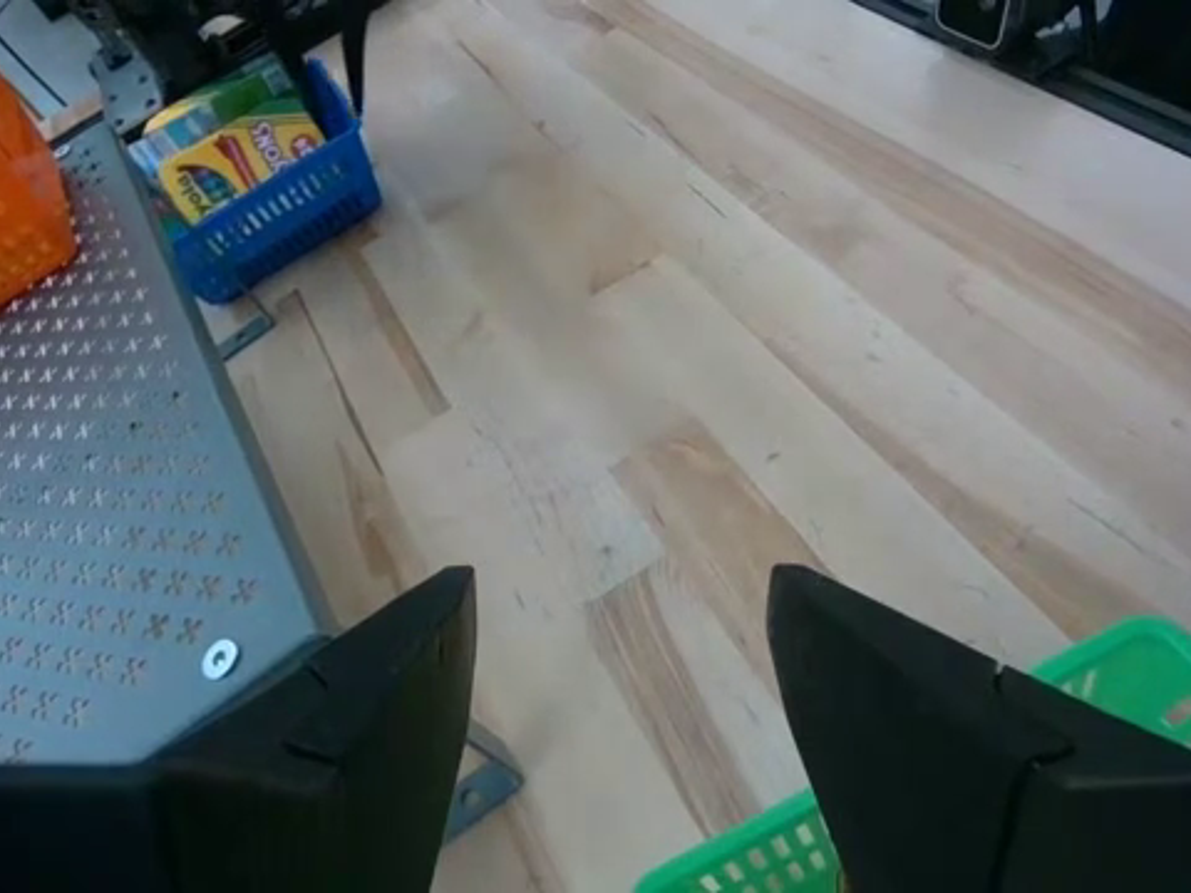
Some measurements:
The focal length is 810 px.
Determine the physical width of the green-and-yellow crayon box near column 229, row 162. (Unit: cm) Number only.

3.9

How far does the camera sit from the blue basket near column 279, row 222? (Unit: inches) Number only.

18.4

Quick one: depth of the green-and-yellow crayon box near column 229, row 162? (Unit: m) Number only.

0.469

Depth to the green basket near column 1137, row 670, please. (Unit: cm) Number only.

20.2

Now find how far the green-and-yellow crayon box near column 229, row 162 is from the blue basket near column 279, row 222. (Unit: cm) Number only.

4.6

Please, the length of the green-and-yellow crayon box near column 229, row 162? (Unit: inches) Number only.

3.7

